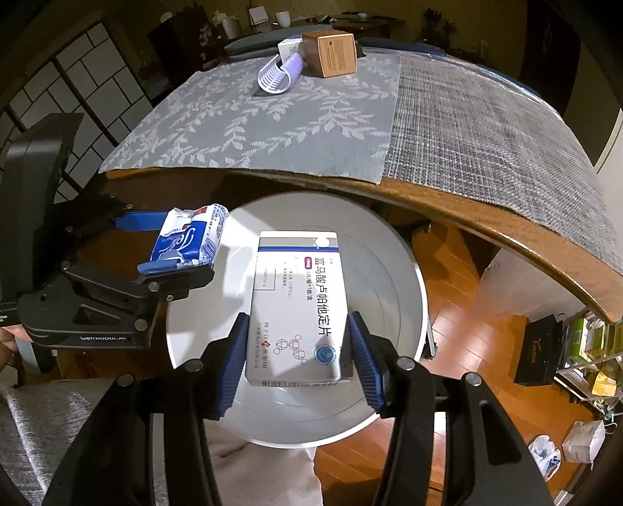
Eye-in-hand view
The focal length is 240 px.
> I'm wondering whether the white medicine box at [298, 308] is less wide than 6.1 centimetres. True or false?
true
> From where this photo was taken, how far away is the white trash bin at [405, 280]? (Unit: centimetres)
22.8 centimetres
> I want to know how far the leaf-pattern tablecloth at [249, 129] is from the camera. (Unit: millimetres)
196 millimetres
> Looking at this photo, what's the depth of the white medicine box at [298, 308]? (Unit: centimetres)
11.6 centimetres
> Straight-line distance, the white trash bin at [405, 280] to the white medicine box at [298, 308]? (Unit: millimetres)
156 millimetres
